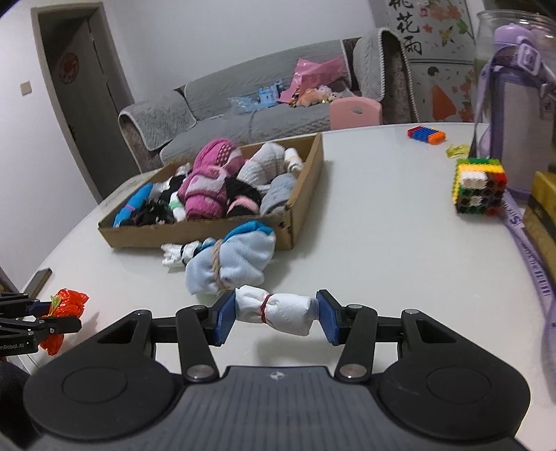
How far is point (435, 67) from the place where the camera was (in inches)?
35.76

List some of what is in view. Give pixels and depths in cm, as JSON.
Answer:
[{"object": "sofa", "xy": [231, 128], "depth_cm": 123.9}, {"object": "white roll", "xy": [278, 312], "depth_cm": 12.2}]

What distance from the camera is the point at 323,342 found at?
163 millimetres

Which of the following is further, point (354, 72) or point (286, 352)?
point (354, 72)

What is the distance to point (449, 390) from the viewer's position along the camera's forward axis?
42 millimetres

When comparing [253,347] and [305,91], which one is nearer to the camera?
[253,347]

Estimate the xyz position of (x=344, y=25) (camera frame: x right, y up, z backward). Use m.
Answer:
(0.431, 1.366, -1.213)

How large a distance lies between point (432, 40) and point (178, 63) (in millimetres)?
1711

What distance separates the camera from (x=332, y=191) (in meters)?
0.321

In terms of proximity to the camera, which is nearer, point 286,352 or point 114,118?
point 286,352

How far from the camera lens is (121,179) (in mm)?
2119

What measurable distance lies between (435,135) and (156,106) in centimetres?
154.0

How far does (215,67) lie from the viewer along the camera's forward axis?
153.6cm

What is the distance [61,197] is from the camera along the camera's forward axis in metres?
1.158

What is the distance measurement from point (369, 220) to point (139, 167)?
1601mm

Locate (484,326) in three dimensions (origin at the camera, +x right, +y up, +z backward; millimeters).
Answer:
(142, -62, -126)

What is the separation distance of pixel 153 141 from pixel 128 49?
1130mm

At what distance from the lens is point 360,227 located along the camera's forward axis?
249 mm
